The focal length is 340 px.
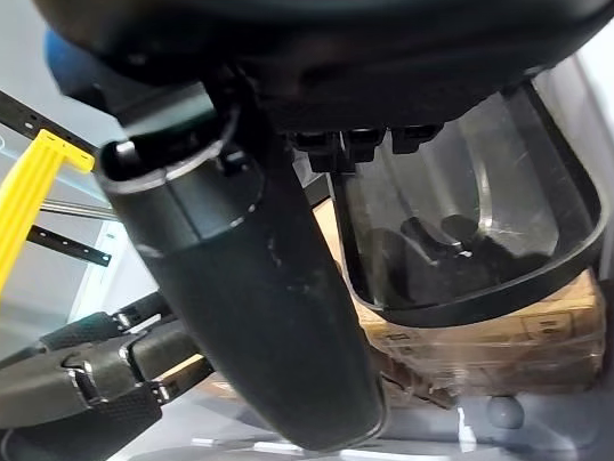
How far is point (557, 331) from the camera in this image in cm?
19.4

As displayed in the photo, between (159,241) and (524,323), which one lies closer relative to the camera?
(159,241)

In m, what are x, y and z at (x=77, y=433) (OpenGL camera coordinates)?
(-0.113, -0.100, -0.170)

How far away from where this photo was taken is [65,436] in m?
0.170

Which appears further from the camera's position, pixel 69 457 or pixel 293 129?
pixel 69 457

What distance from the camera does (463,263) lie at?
0.196 meters

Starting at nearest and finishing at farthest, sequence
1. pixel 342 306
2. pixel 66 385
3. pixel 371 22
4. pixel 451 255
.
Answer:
pixel 371 22
pixel 342 306
pixel 66 385
pixel 451 255

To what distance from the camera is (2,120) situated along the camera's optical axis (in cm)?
61.2

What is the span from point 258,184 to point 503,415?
1.421 feet

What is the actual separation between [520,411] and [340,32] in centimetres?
43.9

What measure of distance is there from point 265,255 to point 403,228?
18.9 centimetres

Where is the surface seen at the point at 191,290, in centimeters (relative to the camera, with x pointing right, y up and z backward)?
(-1.8, -1.0, -5.5)

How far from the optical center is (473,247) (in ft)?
0.644

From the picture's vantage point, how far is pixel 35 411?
0.491 feet

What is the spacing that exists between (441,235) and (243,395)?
0.176 m

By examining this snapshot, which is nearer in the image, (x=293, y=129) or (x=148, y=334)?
(x=293, y=129)

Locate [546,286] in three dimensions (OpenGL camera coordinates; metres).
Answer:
(0.113, -0.027, -0.157)

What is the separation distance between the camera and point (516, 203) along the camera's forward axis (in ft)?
0.627

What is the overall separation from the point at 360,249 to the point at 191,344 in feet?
0.415

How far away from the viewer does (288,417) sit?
0.069 meters

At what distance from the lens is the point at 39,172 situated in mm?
595

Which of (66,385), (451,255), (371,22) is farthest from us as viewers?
(451,255)

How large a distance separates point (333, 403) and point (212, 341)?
0.029 metres
